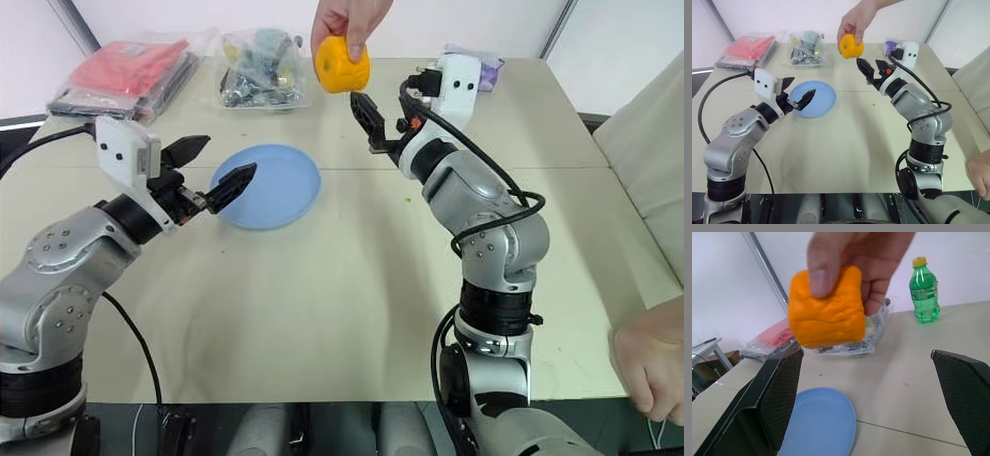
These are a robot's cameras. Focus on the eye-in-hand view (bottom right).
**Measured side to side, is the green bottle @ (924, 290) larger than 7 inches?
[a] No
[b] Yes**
a

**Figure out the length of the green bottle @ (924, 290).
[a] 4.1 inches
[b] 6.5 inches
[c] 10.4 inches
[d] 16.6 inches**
b

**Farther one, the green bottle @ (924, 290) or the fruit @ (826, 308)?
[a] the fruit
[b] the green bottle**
b

